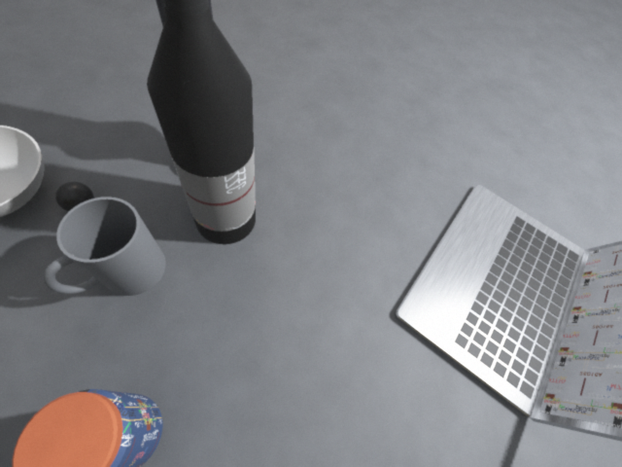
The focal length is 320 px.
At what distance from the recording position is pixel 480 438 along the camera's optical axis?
0.391m

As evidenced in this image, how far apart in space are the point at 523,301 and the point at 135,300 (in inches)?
21.16

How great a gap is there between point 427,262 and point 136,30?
723 mm

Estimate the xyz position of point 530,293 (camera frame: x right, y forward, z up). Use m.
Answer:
(0.325, 0.481, -0.089)

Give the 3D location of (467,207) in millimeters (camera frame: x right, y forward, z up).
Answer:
(263, 544, 43)

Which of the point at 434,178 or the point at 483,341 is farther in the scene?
the point at 434,178

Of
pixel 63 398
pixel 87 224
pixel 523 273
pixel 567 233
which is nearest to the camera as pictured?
pixel 63 398

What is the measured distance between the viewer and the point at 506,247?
0.514 meters

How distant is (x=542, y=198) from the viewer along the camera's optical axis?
1.945 feet

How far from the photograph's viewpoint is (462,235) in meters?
0.515

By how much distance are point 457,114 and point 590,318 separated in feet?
1.444

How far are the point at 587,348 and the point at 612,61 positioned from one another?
886 mm

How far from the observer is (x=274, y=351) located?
406 millimetres

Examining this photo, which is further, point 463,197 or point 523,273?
point 463,197

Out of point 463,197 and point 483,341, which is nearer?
point 483,341

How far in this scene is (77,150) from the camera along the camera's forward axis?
19.97 inches

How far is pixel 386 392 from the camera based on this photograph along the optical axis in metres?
0.401

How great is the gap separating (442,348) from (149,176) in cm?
49.3

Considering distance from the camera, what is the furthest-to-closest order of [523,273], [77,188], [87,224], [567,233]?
[567,233]
[523,273]
[77,188]
[87,224]

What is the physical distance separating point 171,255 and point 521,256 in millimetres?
528

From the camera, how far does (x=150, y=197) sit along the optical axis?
48.5cm

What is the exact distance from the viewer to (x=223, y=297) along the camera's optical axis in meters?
0.430

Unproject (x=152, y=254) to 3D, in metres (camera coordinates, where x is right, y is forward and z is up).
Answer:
(-0.189, 0.386, -0.025)
